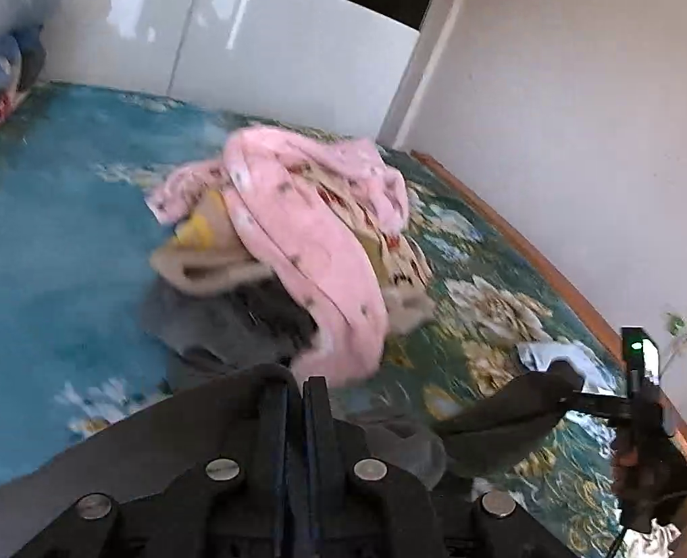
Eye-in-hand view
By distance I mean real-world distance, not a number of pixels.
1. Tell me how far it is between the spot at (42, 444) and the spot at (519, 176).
Close to 2.7 meters.
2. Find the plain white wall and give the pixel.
(619, 142)
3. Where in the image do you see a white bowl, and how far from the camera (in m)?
I can't answer that: there isn't a white bowl in the photo.
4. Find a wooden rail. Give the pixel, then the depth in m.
(544, 267), 1.3 meters
